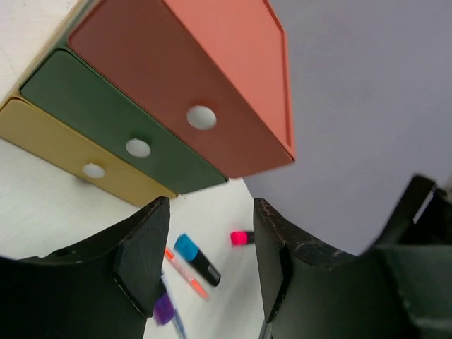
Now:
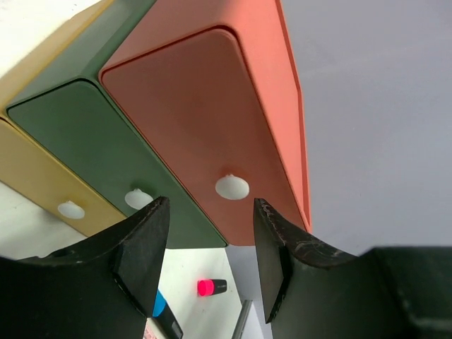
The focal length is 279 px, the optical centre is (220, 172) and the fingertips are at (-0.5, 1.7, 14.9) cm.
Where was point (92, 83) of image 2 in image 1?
[66, 51]
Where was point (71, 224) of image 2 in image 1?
[97, 184]
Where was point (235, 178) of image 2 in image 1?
[200, 108]
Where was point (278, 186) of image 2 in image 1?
[243, 112]
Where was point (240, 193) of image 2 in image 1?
[208, 121]
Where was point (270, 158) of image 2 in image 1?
[221, 83]
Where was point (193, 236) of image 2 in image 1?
[195, 176]
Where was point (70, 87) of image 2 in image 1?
[53, 59]
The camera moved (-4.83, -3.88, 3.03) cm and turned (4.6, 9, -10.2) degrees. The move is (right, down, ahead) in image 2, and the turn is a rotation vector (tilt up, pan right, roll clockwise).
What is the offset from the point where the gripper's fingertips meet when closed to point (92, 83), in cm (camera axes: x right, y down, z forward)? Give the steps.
In image 1: (66, 51)
Lens distortion: small
Corrected for the turn = (66, 51) rotated by (-4.6, -9, 10.2) degrees = (35, 36)
Disparity in x = 35 - 92 = -57 px
Pixels from centre = 35 - 220 = -185 px
Depth = (focal length * move right - pixels from centre * move ahead) / disparity = (279 * (-4.83) - (-185) * 3.03) / (-57) = (-1347.57 - (-560.55)) / (-57) = -787.02 / (-57) = 13.8 cm
Right of the camera = (x - centre x) * depth / focal length = (92 - 220) * 13.8 / 279 = -6.3 cm
Down from the camera = (y - centre y) * depth / focal length = (83 - 172) * 13.8 / 279 = -4.4 cm
Offset = (right, down, depth) - fingertips = (-6.3, -4.4, 13.8) - (-0.5, 1.7, 14.9) = (-5.8, -6.1, -1.1) cm
Is that point where the fingertips would close? no
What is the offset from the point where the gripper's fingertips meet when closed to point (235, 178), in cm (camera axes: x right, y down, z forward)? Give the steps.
In image 1: (200, 108)
Lens distortion: small
Corrected for the turn = (200, 108) rotated by (-4.6, -9, 10.2) degrees = (166, 124)
Disparity in x = 166 - 235 = -69 px
Pixels from centre = 166 - 220 = -54 px
Depth = (focal length * move right - pixels from centre * move ahead) / disparity = (279 * (-4.83) - (-54) * 3.03) / (-69) = (-1347.57 - (-163.62)) / (-69) = -1183.95 / (-69) = 17.2 cm
Right of the camera = (x - centre x) * depth / focal length = (235 - 220) * 17.2 / 279 = 0.9 cm
Down from the camera = (y - centre y) * depth / focal length = (178 - 172) * 17.2 / 279 = 0.4 cm
Offset = (right, down, depth) - fingertips = (0.9, 0.4, 17.2) - (-0.5, 1.7, 14.9) = (1.4, -1.3, 2.3) cm
Is that point where the fingertips would close? no
